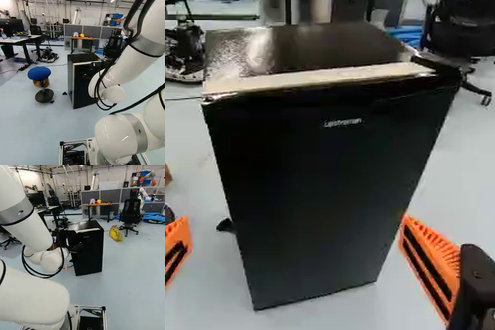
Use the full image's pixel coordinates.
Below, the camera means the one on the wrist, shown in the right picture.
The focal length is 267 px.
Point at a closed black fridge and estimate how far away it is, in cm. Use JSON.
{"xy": [316, 200], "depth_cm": 58.8}
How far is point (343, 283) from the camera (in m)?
0.900
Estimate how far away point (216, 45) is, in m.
0.601
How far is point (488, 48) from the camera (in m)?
1.797
